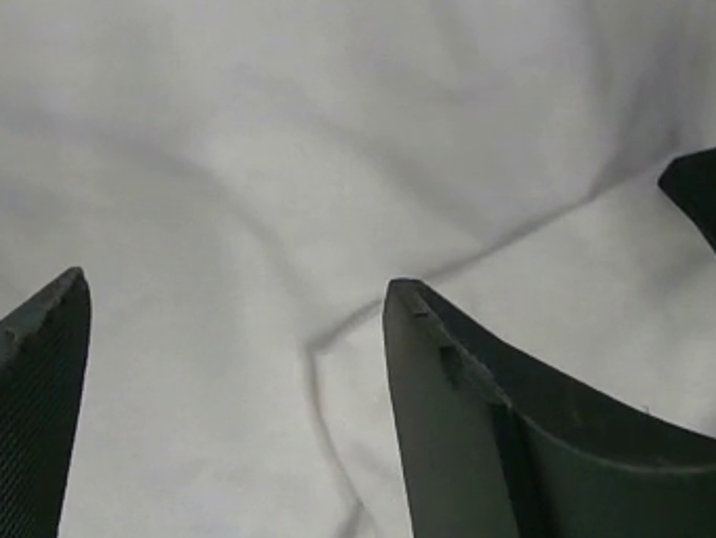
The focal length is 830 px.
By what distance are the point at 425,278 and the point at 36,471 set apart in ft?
0.64

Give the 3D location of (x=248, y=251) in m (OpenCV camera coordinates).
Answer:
(-0.035, -0.006, 0.261)

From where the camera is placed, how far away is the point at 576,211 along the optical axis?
1.037 feet

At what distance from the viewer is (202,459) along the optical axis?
25.6cm

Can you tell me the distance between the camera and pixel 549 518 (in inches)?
2.98

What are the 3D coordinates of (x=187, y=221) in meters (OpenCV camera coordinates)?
(-0.053, -0.015, 0.251)

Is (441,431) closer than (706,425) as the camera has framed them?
Yes

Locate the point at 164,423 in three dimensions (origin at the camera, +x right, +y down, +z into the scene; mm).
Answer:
(-59, 47, 251)

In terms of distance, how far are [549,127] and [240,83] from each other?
0.12 meters

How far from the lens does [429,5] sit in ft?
0.94

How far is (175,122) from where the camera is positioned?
24.8cm

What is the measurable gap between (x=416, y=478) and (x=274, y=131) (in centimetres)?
15.8

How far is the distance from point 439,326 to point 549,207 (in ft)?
0.66

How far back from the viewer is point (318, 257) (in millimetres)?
271

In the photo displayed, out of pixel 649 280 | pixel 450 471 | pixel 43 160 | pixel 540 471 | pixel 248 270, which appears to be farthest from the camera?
pixel 649 280

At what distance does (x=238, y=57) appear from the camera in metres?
0.26

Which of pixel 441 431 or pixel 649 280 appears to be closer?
pixel 441 431

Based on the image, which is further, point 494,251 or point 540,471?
point 494,251

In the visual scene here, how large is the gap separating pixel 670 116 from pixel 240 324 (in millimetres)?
192

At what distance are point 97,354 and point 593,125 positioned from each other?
19.9cm

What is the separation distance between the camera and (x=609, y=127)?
1.055 feet

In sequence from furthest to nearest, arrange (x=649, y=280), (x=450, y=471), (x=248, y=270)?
(x=649, y=280)
(x=248, y=270)
(x=450, y=471)

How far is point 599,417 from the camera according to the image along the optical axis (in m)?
0.09
